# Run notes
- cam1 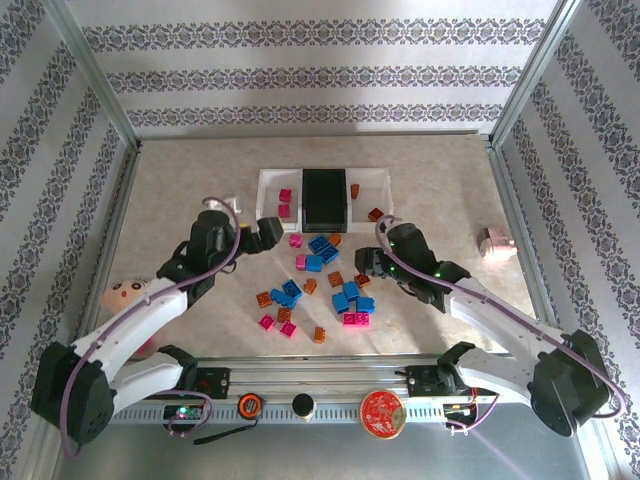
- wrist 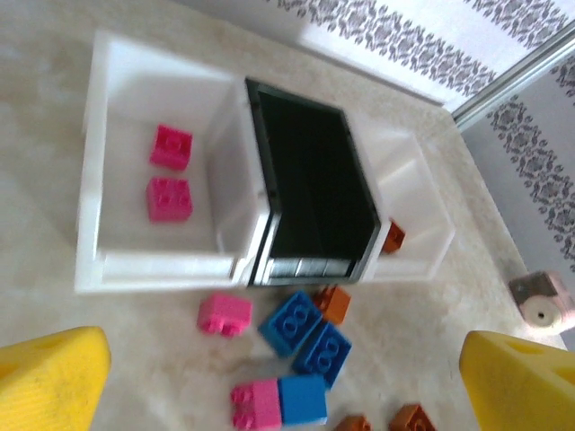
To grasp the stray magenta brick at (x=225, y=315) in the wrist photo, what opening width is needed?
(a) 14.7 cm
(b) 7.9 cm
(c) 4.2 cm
c

